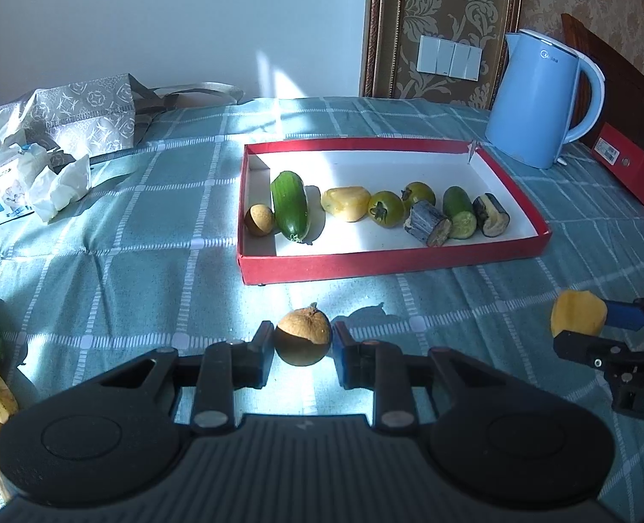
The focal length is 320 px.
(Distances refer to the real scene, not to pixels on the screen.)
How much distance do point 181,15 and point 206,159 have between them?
1.405ft

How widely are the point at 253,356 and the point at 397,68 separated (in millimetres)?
690

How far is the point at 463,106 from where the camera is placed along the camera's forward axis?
59.2 cm

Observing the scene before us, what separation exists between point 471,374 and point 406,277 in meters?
0.185

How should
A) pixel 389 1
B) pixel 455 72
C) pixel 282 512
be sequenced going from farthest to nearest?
pixel 455 72 > pixel 389 1 > pixel 282 512

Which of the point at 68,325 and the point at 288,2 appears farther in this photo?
the point at 288,2

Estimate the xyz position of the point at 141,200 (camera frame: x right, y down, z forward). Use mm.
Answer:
(-207, -70, 318)

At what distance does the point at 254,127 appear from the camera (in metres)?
0.447

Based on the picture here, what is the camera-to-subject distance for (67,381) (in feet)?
0.568

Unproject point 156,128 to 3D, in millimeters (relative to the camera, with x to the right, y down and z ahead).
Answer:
(-270, -219, 440)

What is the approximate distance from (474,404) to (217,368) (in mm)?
68

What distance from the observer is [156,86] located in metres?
0.584

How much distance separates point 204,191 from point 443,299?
0.269 meters

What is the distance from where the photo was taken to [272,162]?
364 mm

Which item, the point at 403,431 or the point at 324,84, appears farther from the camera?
the point at 324,84

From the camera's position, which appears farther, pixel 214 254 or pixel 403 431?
pixel 214 254

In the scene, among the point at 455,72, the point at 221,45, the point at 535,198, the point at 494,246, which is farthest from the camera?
the point at 455,72

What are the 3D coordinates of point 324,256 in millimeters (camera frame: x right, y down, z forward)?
(2, -3, 233)

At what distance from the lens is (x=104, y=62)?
49.8cm

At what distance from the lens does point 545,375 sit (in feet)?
0.669

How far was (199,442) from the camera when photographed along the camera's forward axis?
0.053m

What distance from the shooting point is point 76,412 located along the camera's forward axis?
5.1 centimetres

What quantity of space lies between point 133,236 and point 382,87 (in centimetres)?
58.3
